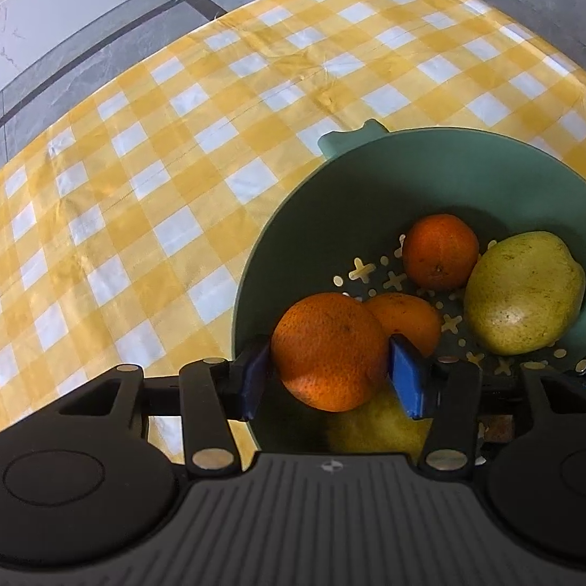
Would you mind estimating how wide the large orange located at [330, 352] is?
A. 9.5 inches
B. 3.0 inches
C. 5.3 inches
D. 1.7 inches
D.
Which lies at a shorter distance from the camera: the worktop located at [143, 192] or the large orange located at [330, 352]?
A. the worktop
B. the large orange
B.
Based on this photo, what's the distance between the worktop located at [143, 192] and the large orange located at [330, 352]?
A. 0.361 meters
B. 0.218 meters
B.
